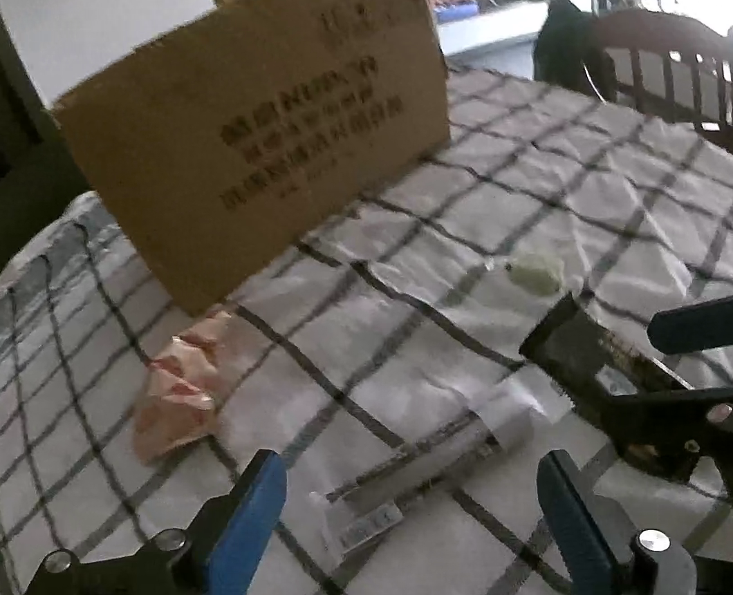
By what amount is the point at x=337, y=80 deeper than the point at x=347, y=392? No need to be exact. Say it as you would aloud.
Four centimetres

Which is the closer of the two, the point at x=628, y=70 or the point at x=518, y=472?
The point at x=518, y=472

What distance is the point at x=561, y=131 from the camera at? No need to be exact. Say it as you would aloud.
Thirty centimetres

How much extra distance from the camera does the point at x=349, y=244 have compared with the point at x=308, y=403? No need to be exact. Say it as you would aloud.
Seven centimetres

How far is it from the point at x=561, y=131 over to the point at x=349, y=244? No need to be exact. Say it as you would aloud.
Twenty centimetres

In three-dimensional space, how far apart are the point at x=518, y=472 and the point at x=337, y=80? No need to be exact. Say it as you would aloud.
Twenty-two centimetres

